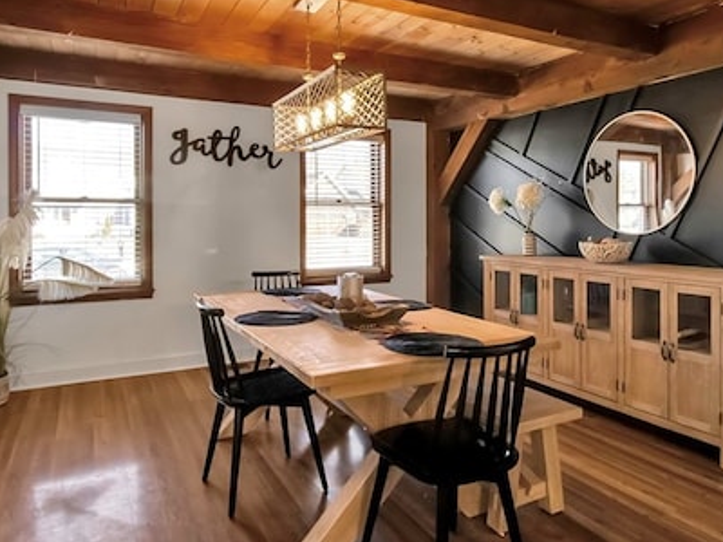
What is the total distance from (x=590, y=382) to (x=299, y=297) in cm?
200

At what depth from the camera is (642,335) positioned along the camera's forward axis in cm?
339

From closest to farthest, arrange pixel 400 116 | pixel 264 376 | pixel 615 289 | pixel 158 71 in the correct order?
pixel 264 376 → pixel 615 289 → pixel 158 71 → pixel 400 116

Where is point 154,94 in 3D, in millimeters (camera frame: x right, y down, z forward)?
(-1679, -1439, 4493)

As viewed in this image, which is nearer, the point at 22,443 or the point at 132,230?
the point at 22,443

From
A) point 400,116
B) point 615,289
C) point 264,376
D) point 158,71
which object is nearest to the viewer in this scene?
point 264,376

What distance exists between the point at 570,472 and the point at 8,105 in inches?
176

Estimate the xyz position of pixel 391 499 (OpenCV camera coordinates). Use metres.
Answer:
(0.14, 1.06, 2.69)

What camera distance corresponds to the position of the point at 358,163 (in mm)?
5495

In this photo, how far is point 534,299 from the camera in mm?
4211

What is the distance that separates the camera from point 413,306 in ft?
10.5

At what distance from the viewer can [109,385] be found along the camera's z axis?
14.4 ft

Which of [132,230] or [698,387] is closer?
[698,387]

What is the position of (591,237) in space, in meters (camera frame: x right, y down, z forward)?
(1.77, -0.26, 4.23)

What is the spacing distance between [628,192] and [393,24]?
2.06m

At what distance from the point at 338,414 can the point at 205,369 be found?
1616 mm

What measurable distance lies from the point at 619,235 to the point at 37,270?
4.35 m

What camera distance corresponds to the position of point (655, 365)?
3.29 meters

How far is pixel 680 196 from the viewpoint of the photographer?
358cm

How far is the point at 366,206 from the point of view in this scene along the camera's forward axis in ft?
18.3

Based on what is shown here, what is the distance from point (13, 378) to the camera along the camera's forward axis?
4268 millimetres

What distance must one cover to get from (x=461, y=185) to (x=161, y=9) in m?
3.38
